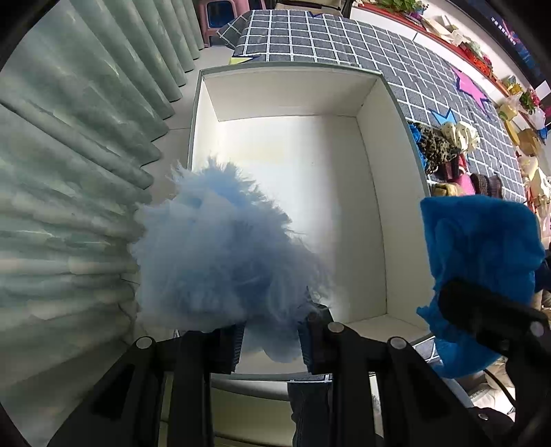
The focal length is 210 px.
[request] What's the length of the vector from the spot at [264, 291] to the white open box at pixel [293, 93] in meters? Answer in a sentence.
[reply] The estimated distance from the white open box at pixel [293, 93] to the spot at [264, 291] is 0.239 m.
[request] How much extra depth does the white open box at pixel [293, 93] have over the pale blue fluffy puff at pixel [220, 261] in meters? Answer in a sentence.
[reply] The range offset of the white open box at pixel [293, 93] beyond the pale blue fluffy puff at pixel [220, 261] is 0.156 m.
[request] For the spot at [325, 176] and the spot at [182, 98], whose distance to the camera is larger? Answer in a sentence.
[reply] Comparing how far the spot at [325, 176] and the spot at [182, 98] are from the camera, the farther is the spot at [182, 98].
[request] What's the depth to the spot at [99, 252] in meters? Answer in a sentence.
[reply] The spot at [99, 252] appears at a camera distance of 0.568 m.
